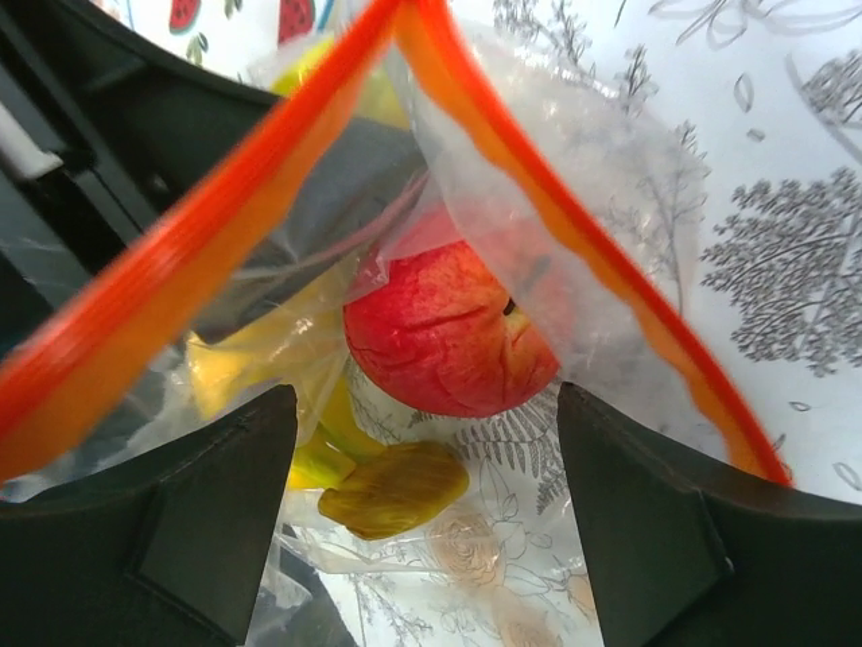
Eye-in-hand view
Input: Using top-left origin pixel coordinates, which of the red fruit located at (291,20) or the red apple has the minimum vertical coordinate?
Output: The red fruit
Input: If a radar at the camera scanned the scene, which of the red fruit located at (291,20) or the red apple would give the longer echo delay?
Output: The red fruit
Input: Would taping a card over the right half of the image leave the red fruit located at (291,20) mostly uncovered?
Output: Yes
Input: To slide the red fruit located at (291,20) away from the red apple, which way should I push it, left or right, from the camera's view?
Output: Left
